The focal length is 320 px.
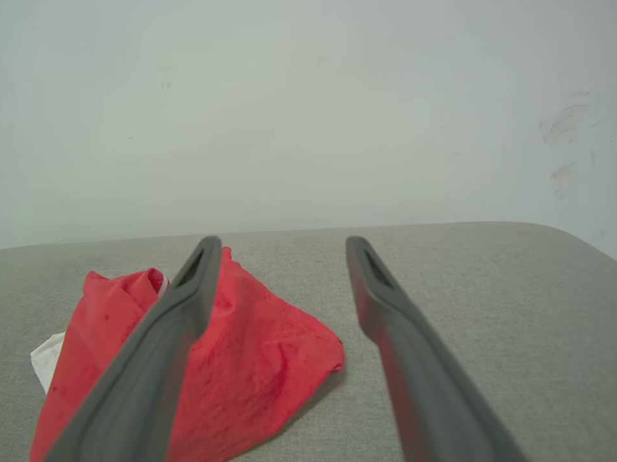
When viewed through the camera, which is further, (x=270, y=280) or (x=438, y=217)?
(x=438, y=217)

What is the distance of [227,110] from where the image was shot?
60.2 centimetres

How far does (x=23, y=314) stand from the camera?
1.092ft

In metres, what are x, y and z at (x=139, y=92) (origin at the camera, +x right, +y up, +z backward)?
(-0.337, 0.280, -0.589)

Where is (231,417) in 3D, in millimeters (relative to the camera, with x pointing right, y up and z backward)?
(-49, -121, -197)

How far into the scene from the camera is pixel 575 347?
27.6 cm

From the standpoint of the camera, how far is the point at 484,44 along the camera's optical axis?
551mm

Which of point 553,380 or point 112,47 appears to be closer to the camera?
point 553,380

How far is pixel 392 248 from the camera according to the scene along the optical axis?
17.15 inches

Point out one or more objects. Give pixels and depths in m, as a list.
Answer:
- garment (254,366): 0.217 m

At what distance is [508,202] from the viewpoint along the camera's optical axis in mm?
666

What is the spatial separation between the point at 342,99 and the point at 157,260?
0.434 meters

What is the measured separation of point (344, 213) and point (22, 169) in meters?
0.761

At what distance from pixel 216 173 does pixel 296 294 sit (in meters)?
0.410

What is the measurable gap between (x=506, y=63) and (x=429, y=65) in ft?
0.429

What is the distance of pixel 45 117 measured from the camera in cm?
61.1

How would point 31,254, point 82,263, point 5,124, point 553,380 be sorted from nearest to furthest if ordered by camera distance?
point 553,380
point 82,263
point 31,254
point 5,124

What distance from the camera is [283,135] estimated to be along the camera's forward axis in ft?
2.035
